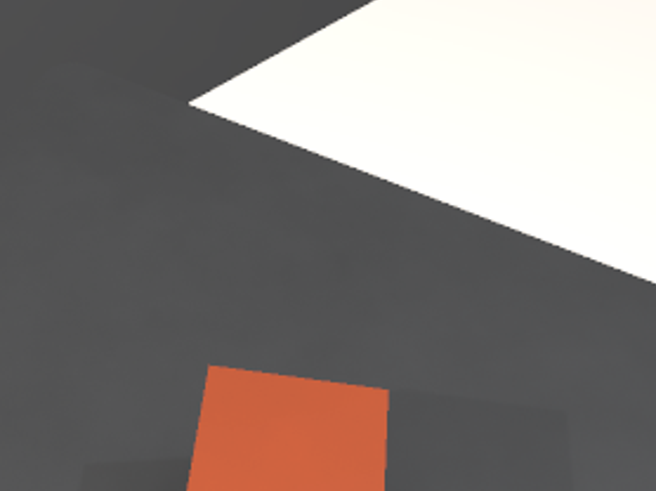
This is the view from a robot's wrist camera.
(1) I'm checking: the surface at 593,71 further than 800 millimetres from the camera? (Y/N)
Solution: N
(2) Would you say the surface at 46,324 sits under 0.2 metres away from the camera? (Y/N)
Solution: N
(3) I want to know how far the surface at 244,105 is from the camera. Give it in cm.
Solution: about 43.8 centimetres
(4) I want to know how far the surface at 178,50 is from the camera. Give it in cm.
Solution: about 94.3 centimetres
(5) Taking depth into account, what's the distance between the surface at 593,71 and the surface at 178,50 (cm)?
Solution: about 54.2 centimetres
